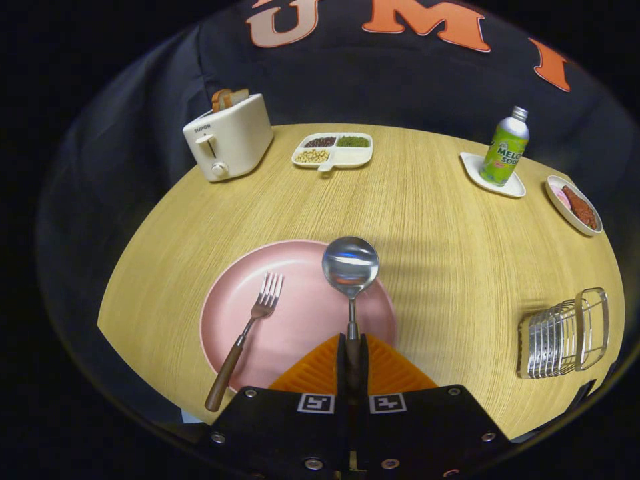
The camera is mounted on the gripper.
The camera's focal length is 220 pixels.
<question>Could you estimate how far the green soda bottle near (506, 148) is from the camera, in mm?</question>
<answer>239 millimetres.</answer>
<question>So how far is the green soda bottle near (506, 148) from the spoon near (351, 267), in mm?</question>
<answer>365 millimetres.</answer>
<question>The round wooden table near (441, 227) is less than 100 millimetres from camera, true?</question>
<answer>Nope.</answer>
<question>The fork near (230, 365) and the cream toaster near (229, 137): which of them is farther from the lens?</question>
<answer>The cream toaster.</answer>
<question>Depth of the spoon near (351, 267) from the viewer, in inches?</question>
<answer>6.3 inches.</answer>
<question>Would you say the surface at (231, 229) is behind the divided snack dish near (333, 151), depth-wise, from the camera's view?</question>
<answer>Nope.</answer>
